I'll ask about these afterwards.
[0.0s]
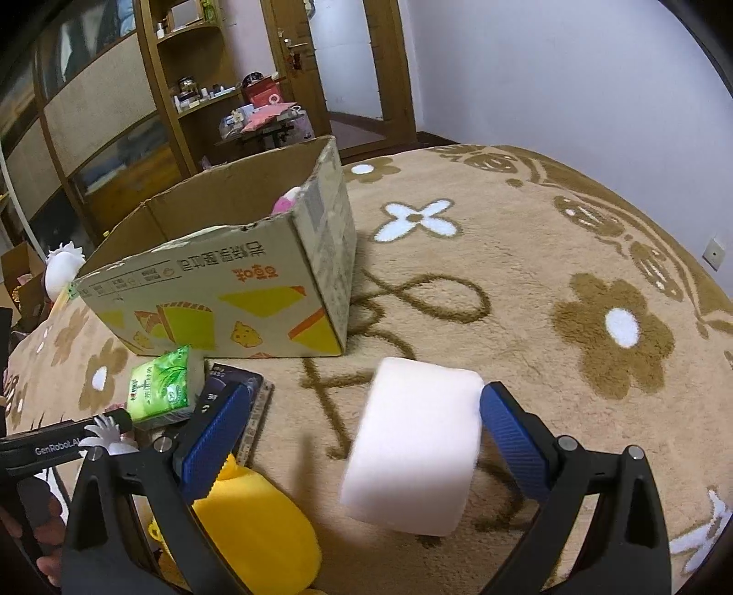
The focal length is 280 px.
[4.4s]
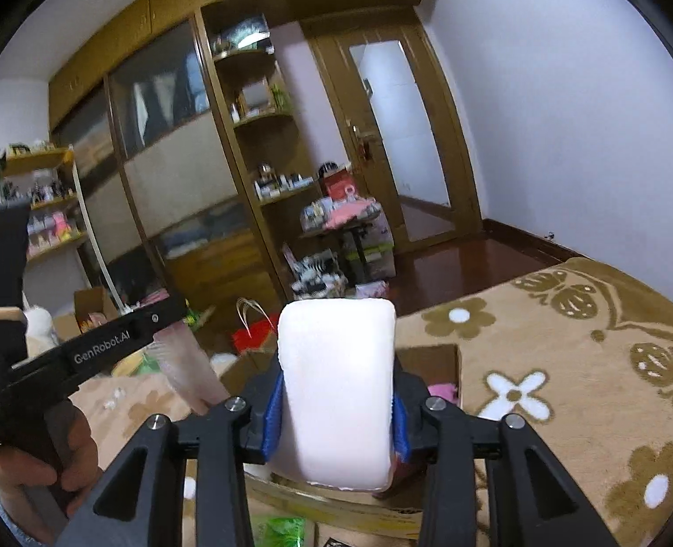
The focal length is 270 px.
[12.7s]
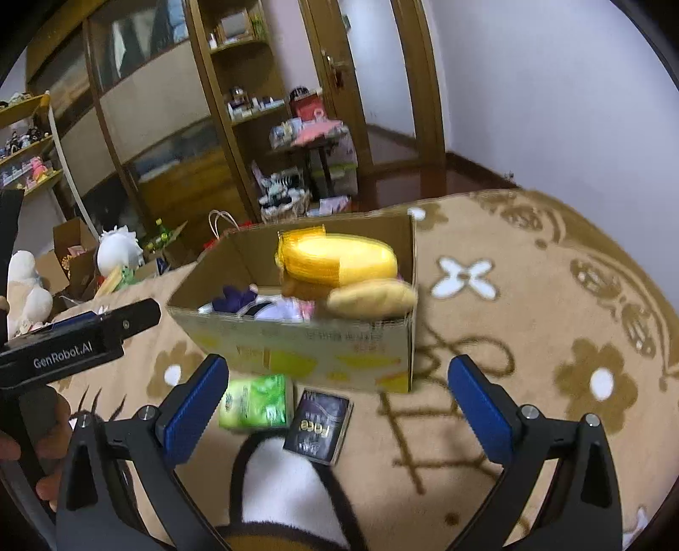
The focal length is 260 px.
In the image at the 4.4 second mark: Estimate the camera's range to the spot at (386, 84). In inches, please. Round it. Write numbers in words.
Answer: Sixty-four inches.
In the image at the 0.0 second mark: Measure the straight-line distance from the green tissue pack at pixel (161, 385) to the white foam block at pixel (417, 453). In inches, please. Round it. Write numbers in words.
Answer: Seven inches.
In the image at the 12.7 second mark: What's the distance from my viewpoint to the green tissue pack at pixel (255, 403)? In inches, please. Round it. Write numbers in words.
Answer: Nine inches.
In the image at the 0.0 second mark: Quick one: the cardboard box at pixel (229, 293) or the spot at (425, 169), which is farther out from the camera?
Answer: The spot at (425, 169).
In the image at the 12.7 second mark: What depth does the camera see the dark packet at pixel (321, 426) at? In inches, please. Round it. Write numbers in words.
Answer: Eight inches.
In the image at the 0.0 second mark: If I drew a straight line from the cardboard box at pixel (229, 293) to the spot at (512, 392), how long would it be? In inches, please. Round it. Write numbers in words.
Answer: Seven inches.
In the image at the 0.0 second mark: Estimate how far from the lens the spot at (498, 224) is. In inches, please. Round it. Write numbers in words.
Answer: Ten inches.
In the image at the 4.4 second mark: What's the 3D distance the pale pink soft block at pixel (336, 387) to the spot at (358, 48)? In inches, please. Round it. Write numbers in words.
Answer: Eighty-eight inches.
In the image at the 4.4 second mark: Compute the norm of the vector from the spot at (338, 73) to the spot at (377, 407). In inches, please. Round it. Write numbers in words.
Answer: Eighty-two inches.
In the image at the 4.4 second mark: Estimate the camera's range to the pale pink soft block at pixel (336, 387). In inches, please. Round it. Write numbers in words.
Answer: Three inches.
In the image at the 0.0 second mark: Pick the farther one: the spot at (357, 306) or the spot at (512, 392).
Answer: The spot at (357, 306).
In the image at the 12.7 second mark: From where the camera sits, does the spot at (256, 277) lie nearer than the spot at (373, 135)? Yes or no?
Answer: Yes.
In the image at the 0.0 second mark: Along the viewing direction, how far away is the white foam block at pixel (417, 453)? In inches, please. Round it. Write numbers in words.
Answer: Four inches.
